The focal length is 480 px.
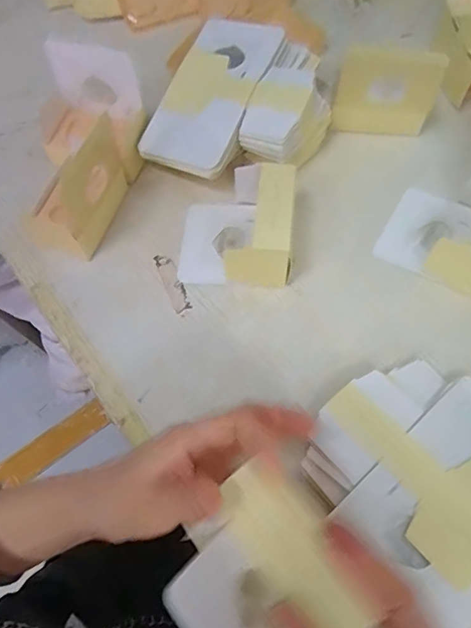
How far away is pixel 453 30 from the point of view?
0.520 meters

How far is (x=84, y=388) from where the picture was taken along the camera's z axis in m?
1.155

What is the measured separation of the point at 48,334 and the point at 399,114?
79.7cm

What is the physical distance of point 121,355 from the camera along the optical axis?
435mm

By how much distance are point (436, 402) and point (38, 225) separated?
39.3 cm

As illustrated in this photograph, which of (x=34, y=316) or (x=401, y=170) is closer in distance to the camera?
(x=401, y=170)

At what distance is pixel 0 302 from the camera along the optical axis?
0.905 m

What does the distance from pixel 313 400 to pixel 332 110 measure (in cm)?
30.8

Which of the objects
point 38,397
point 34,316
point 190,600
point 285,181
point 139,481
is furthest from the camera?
point 38,397

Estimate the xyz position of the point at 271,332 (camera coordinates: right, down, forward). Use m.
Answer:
(0.032, 0.016, 0.425)

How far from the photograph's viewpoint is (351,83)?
18.88 inches

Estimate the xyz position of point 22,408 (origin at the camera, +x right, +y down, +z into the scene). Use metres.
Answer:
(-0.522, 0.233, 1.186)

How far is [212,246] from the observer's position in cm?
47.8

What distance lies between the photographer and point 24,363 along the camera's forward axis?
122.1 cm

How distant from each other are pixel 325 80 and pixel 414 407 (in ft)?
1.314

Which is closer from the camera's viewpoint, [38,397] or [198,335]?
[198,335]

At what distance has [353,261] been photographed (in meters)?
0.458

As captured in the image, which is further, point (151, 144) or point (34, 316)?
point (34, 316)

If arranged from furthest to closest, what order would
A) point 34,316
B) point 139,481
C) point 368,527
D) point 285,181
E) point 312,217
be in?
point 34,316
point 312,217
point 285,181
point 368,527
point 139,481

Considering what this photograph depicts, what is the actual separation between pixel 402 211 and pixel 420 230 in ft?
0.088

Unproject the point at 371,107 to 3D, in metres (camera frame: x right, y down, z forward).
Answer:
(0.141, -0.214, 0.498)

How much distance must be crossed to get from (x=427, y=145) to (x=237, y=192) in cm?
21.3

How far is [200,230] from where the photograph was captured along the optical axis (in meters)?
0.489
